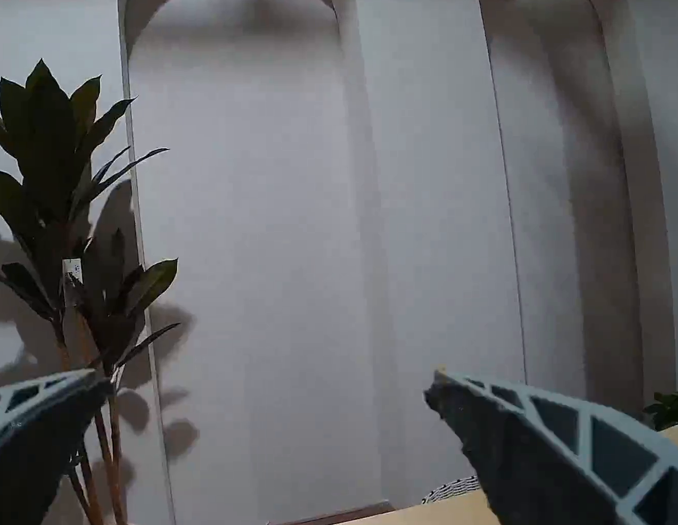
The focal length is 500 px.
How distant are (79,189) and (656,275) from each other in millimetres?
2274

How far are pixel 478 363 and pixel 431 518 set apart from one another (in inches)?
54.17

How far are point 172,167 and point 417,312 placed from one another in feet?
3.19

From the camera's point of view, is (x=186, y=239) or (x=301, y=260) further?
(x=301, y=260)

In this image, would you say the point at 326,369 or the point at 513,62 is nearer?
the point at 326,369

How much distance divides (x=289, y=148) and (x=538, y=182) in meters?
1.07

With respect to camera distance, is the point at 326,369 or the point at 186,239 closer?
the point at 186,239

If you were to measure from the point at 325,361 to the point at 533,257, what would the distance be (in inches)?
38.15

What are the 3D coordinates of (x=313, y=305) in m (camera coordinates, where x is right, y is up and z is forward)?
(-0.086, -0.159, 1.817)

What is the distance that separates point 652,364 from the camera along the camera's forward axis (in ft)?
7.27

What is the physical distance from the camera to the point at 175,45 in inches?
65.00

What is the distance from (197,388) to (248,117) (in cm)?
97.8

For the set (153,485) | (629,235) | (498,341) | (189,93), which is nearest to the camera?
(153,485)

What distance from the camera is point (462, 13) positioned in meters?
1.78

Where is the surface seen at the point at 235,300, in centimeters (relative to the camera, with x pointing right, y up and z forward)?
(-35.7, -13.8, 173.5)

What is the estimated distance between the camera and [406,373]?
1711mm

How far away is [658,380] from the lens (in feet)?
7.20

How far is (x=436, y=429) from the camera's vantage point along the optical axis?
1.75m

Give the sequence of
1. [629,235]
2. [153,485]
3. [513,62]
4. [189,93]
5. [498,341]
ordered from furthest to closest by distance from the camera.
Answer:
[629,235], [513,62], [498,341], [189,93], [153,485]

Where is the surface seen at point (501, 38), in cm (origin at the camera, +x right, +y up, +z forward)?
(69.8, 93.5, 207.2)

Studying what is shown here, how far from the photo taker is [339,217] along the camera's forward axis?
6.046 ft

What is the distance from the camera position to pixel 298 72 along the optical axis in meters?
1.79

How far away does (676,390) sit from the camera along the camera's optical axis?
82.89 inches
